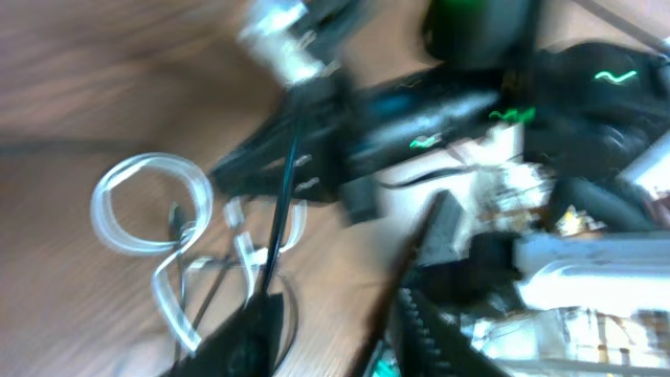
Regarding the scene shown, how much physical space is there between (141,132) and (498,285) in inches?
15.50

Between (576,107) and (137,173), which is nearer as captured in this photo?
(576,107)

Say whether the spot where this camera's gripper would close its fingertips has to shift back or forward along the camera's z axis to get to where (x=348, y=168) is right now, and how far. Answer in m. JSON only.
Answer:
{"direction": "forward", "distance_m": 0.113}

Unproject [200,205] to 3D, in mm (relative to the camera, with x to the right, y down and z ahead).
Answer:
(-139, 17, 344)

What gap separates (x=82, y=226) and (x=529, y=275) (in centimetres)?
40.9

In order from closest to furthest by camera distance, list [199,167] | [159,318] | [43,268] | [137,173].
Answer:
[43,268]
[159,318]
[137,173]
[199,167]

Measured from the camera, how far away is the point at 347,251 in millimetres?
441

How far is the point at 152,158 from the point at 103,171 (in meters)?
0.043

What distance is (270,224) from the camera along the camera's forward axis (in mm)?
385

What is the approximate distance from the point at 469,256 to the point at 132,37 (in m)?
0.441

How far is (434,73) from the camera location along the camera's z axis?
0.215 m

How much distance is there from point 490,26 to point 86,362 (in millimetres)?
353

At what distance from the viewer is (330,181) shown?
21.7cm

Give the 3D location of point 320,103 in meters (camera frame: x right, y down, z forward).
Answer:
(-0.010, -0.053, 0.210)

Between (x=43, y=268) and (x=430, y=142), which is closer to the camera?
(x=430, y=142)

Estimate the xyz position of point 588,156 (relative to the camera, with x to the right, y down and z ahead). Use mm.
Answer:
(142, -18, 191)

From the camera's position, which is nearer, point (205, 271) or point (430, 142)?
point (430, 142)

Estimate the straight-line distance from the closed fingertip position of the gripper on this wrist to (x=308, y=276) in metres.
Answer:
0.308

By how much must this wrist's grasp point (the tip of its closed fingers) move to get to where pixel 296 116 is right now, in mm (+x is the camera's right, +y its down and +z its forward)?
(-24, -77, 110)

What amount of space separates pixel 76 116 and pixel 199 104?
115 mm

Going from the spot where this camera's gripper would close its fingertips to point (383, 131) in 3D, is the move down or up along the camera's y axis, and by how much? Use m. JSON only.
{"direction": "up", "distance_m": 0.069}

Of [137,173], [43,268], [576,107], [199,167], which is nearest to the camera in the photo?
[576,107]

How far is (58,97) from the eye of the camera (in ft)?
0.972

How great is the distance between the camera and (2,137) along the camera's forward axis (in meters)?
0.265

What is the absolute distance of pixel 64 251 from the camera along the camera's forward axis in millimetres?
266

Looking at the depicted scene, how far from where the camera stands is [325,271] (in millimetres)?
410

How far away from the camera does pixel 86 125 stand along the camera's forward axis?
0.303 m
